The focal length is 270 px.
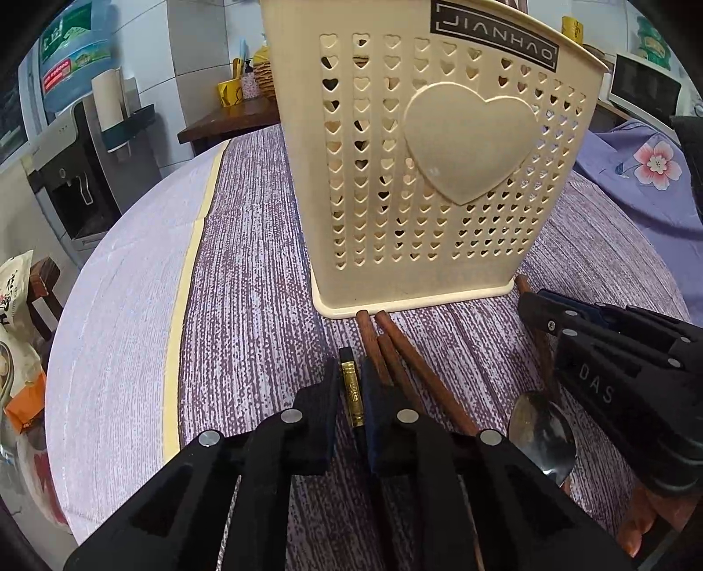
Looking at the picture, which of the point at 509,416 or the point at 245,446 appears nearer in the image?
the point at 245,446

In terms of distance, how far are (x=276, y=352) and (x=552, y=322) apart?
0.145m

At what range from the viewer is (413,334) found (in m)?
0.141

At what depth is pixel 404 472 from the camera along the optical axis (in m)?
0.062

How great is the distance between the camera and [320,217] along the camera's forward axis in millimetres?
98

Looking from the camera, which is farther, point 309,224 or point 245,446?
point 309,224

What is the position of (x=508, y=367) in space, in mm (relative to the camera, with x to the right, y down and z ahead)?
(85, 39, 125)

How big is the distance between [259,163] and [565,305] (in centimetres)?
32.7

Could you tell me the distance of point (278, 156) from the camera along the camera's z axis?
0.966 ft

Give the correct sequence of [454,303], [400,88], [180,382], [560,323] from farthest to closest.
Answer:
[454,303] → [180,382] → [560,323] → [400,88]

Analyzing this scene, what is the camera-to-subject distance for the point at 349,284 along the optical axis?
0.132 metres

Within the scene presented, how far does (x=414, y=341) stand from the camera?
0.138m

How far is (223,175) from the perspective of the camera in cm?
27.0

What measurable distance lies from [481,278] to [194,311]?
0.582ft

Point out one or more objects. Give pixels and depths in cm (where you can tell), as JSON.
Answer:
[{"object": "cream plastic utensil holder", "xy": [422, 167], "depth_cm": 8.4}, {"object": "water dispenser", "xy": [79, 145]}, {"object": "metal spoon", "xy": [543, 433], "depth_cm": 9.5}, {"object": "gold band", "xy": [353, 391]}]

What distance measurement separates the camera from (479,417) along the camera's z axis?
0.359 ft

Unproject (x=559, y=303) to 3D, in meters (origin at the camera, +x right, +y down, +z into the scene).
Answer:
(0.111, 0.004, 0.113)

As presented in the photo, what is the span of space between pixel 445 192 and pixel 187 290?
0.170 metres
